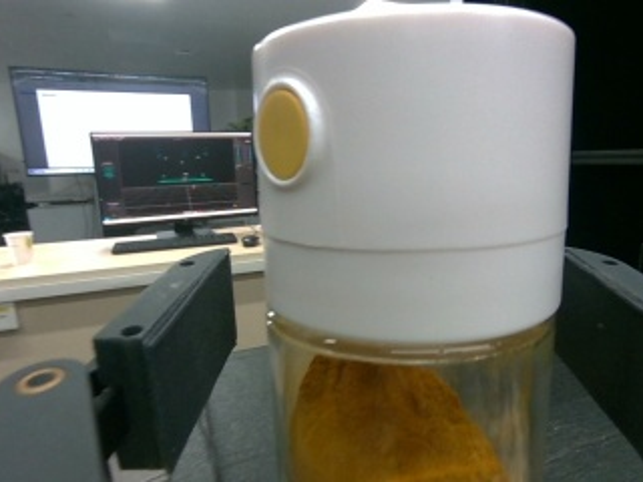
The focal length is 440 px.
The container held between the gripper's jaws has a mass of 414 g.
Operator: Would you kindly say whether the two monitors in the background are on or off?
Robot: They are on
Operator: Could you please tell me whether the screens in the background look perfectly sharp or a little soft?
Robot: A little soft
Operator: Depth estimate for the point at (422, 262), please. (Unit: meters)
Robot: 0.074
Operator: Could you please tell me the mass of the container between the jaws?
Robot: The container has a mass of 414 g.
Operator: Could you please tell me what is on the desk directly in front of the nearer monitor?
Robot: A black keyboard
Operator: What distance separates the white-lidded jar seen at (414, 250) from the camera? (Unit: meters)
Robot: 0.074
Operator: Estimate how far from the lens the point at (55, 51) is. (Unit: meters)
Robot: 4.268
